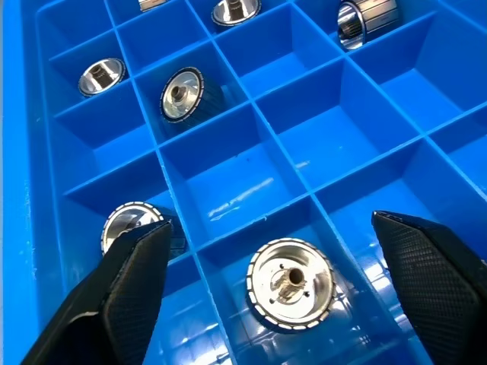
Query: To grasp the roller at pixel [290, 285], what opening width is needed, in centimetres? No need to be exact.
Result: 3 centimetres
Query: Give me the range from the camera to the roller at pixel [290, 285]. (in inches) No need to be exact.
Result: 5 inches
